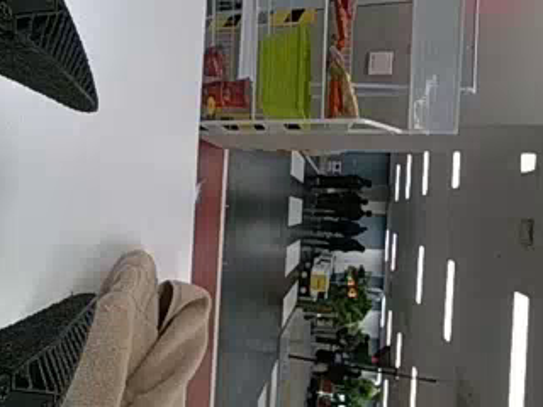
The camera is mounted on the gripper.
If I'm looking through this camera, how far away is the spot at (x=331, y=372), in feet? The spot at (x=331, y=372) sits about 36.8 ft away.
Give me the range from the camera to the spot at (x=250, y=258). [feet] Its depth is about 13.7 ft.
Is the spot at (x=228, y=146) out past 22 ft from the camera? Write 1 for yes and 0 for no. 0
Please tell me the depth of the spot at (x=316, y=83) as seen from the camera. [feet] Estimated at 5.4 ft.
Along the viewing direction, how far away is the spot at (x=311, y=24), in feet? The camera is 7.1 ft from the spot at (x=311, y=24).
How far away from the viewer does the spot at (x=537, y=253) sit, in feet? Close to 11.6 ft.
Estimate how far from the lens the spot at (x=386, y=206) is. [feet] Roughly 39.4 ft.
